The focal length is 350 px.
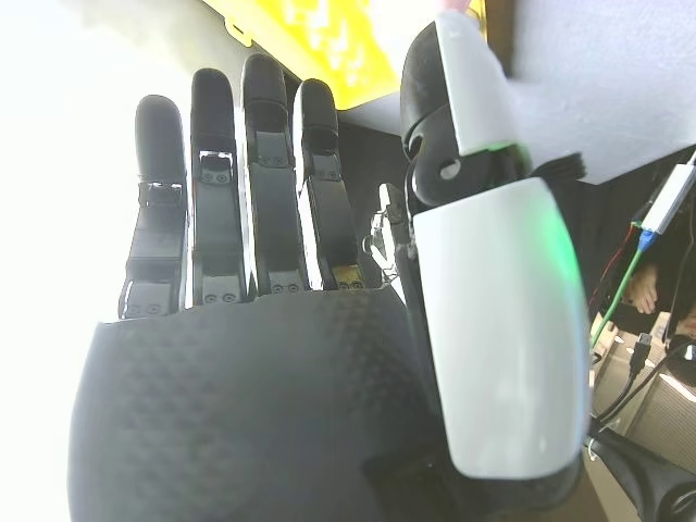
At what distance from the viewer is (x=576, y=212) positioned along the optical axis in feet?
3.06

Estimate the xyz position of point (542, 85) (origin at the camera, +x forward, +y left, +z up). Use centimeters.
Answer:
(35.1, -20.2, 20.4)

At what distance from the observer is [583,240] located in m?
0.95

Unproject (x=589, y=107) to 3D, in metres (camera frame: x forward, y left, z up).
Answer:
(0.362, -0.261, 0.188)

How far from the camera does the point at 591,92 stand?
0.34m

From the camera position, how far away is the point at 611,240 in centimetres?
93.4

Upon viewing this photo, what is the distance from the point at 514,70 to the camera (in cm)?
34.1

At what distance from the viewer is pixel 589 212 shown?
926 millimetres

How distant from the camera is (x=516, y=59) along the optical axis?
321mm

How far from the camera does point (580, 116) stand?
0.39m

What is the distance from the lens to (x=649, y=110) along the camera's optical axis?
326 millimetres
